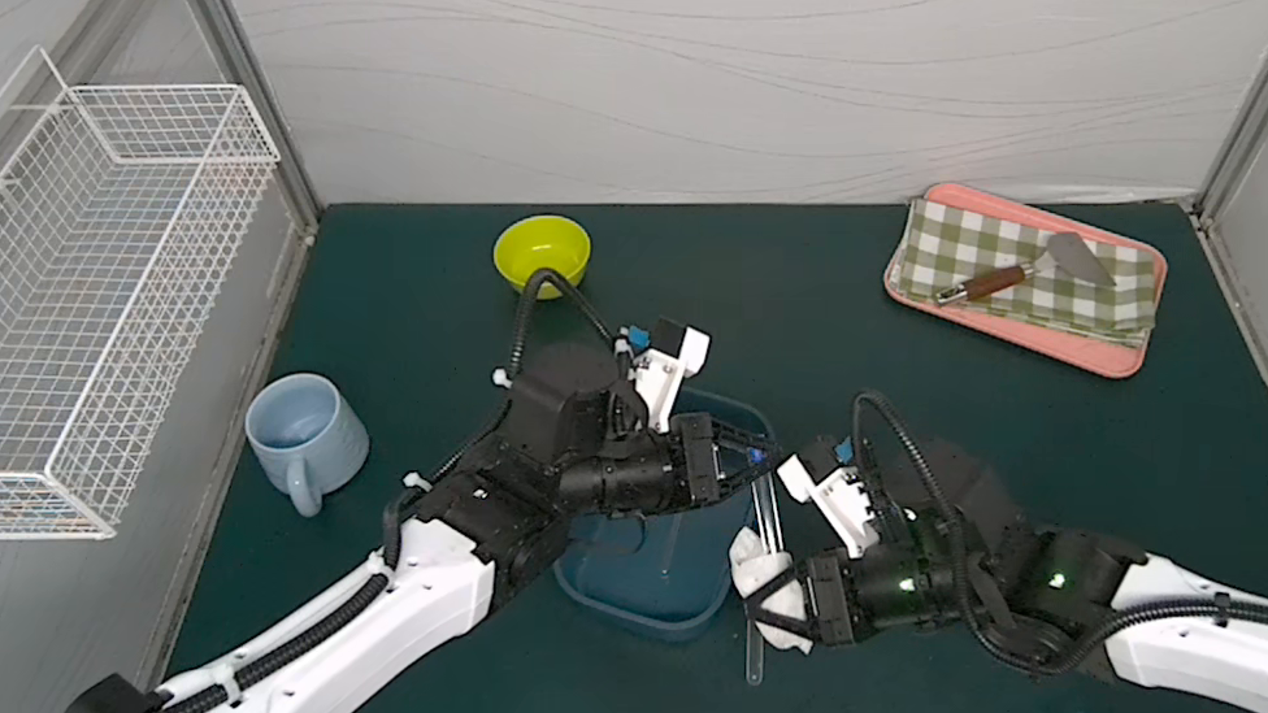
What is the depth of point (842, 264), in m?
1.17
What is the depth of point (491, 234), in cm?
113.9
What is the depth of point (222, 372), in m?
1.09
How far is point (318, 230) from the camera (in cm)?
123.1
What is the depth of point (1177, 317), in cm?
112.7
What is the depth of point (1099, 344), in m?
1.10
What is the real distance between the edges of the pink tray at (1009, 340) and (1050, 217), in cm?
18.5
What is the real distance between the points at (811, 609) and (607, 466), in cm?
18.1
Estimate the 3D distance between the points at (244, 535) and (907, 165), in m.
0.87
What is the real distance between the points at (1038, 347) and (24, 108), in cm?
100.1
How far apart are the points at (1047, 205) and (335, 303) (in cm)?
91.6
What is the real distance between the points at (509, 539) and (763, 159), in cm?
72.0
